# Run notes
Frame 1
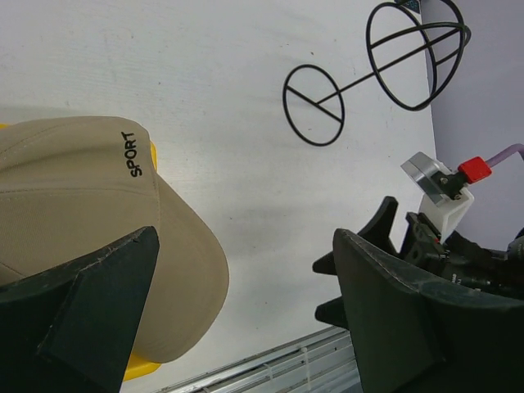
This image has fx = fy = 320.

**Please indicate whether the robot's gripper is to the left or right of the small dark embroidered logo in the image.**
Right.

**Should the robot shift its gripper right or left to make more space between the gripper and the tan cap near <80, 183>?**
Right.

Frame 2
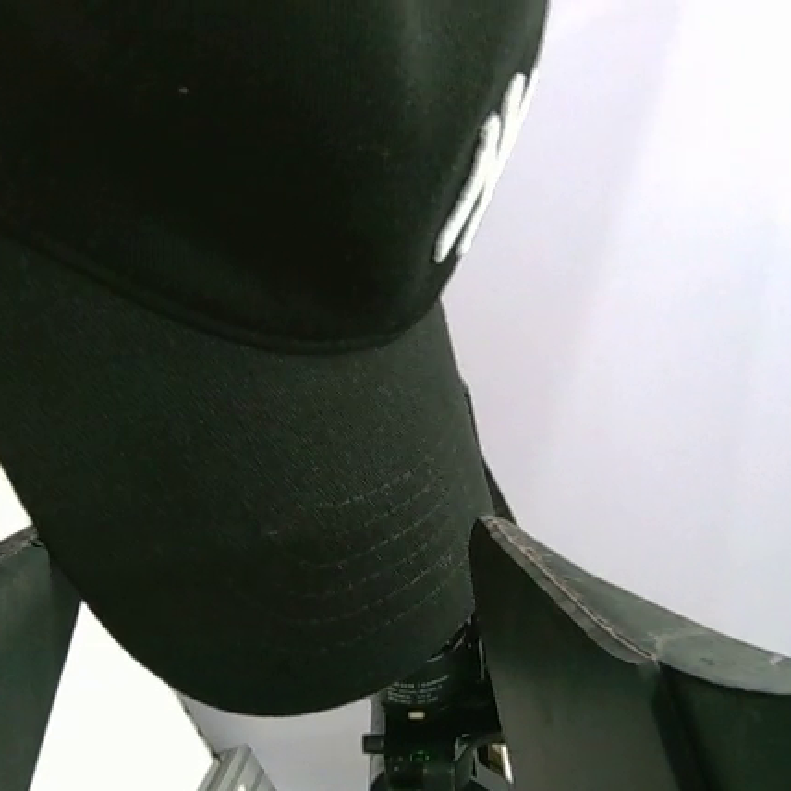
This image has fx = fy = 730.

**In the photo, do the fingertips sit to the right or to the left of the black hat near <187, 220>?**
Right.

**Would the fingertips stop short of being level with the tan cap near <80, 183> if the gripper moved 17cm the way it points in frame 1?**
No.

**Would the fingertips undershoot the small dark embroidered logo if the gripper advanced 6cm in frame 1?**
Yes.

